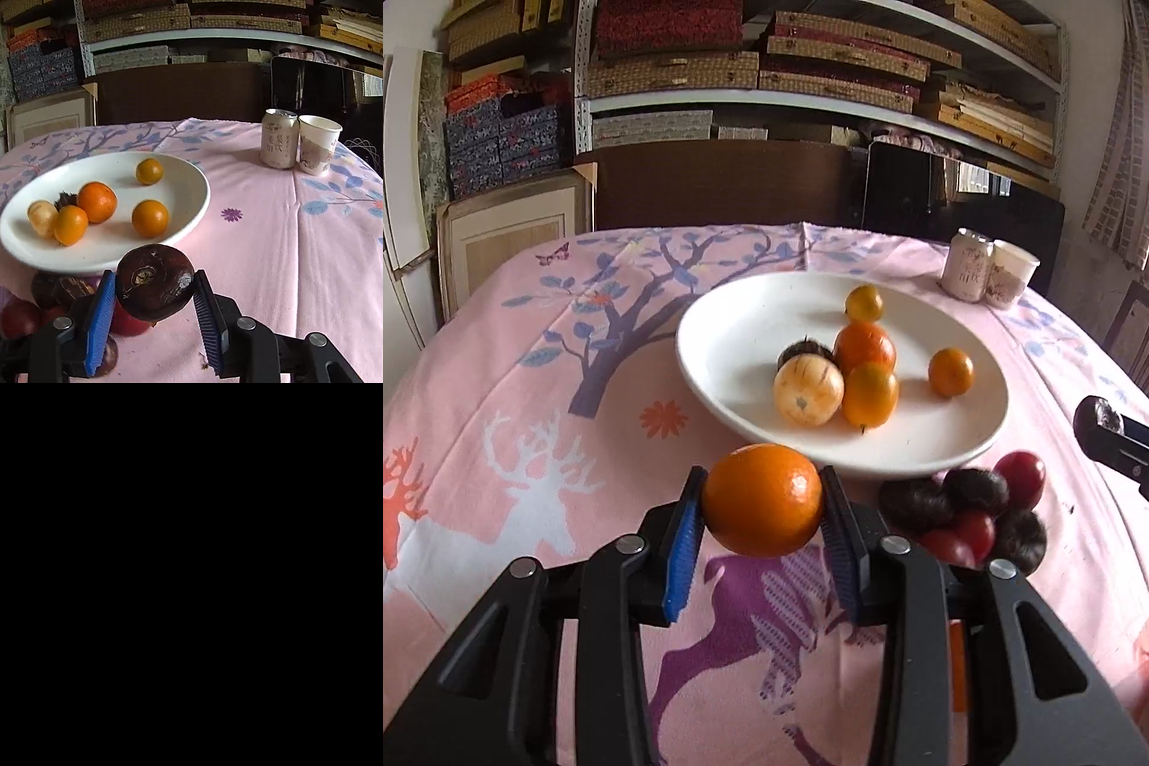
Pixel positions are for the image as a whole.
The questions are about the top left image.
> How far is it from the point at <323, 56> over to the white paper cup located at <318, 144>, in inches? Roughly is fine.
I get 41 inches.
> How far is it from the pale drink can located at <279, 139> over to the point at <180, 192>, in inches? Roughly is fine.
I get 7 inches.
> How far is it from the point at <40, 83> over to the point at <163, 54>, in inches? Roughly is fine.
I get 31 inches.
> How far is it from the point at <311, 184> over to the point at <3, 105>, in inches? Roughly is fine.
I get 66 inches.
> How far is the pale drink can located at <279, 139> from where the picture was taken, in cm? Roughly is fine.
Its depth is about 37 centimetres.
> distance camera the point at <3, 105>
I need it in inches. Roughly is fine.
Maybe 46 inches.
